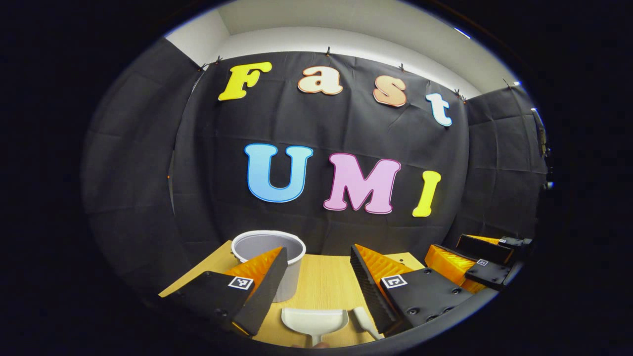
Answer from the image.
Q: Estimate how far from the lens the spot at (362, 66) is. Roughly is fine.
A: 506 millimeters.
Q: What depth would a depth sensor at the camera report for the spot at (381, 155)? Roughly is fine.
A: 560 millimeters.
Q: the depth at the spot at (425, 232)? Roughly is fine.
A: 593 millimeters.
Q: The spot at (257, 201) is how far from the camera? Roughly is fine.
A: 590 millimeters.
